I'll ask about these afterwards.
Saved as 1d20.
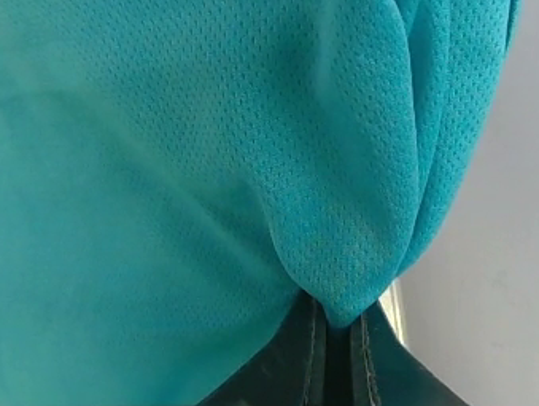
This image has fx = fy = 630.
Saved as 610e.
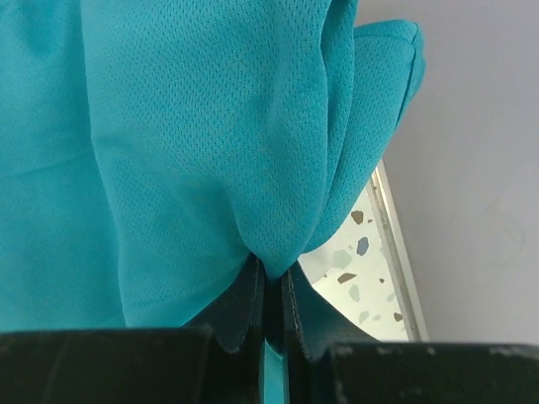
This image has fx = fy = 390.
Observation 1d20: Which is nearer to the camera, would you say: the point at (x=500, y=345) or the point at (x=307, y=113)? The point at (x=307, y=113)
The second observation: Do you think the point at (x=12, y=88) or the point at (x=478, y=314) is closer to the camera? The point at (x=12, y=88)
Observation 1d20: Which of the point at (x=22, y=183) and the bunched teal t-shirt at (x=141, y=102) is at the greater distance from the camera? The point at (x=22, y=183)
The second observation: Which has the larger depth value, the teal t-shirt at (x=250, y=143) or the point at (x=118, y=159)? The point at (x=118, y=159)
